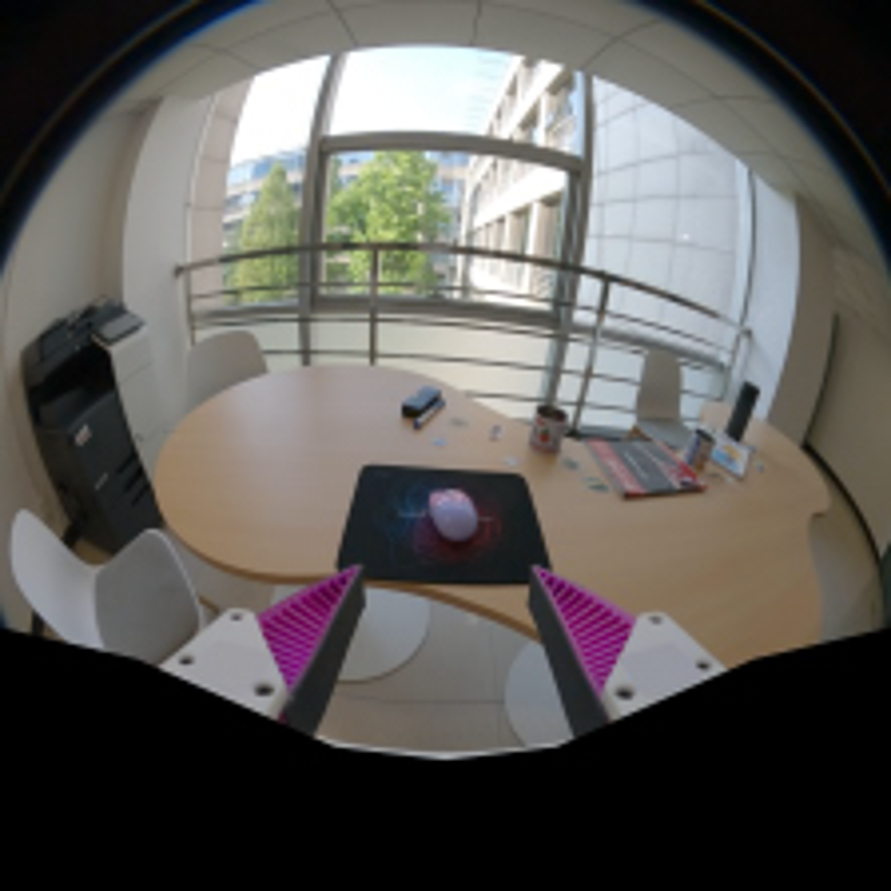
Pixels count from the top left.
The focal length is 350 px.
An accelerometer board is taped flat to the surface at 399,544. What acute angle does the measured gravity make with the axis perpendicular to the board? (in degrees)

0 degrees

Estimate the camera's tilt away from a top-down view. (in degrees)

57 degrees

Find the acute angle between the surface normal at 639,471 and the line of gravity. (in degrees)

1 degree

